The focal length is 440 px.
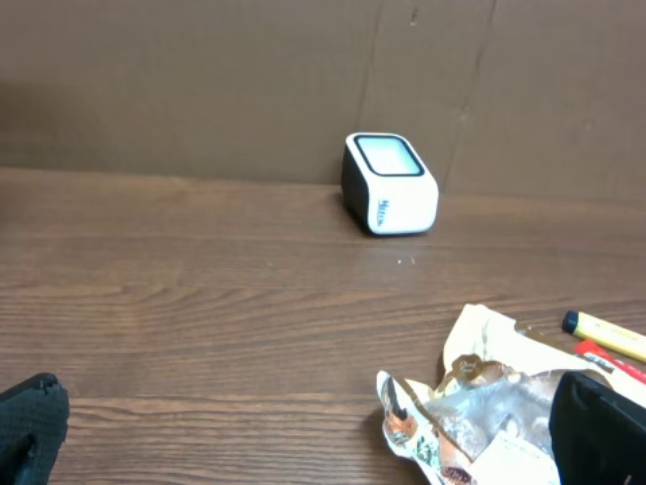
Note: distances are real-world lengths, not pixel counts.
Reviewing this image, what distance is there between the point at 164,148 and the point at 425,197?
350mm

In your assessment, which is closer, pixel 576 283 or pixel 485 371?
pixel 485 371

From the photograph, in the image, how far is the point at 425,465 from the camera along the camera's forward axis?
0.246 meters

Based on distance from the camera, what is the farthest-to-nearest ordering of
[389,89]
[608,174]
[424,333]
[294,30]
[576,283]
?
[608,174] > [389,89] > [294,30] > [576,283] > [424,333]

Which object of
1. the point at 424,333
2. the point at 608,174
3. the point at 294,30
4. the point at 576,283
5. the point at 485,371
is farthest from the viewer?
the point at 608,174

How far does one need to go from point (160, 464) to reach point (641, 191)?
79.1 centimetres

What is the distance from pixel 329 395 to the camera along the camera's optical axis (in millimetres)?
305

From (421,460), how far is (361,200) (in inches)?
12.41

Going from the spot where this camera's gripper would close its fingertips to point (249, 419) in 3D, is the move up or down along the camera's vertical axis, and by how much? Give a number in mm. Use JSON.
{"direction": "down", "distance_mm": 80}

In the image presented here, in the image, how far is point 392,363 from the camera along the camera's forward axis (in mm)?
340

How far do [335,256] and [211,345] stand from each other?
18.0cm

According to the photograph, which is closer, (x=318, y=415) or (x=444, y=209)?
(x=318, y=415)

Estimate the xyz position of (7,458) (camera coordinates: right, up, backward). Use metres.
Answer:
(-0.055, -0.037, -0.072)

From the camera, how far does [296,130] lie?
0.595 meters

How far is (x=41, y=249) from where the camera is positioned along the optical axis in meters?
0.405

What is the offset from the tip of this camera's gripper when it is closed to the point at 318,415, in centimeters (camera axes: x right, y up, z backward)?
(0.2, -8.1, -19.4)

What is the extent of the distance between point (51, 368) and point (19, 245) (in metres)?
0.178

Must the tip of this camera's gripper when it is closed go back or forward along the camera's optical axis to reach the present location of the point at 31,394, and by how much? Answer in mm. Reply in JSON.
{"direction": "back", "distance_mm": 17}

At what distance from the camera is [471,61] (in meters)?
0.579

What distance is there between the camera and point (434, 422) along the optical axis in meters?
0.261

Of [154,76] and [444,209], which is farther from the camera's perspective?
[444,209]

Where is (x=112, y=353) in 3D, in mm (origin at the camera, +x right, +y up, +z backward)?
(-153, -81, -308)

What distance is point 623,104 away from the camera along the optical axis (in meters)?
0.636

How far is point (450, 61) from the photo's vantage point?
1.888 ft

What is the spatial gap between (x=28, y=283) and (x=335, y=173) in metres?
0.407

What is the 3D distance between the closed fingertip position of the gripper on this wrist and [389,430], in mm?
183

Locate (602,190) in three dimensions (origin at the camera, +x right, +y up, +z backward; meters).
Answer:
(0.439, 0.082, -0.705)
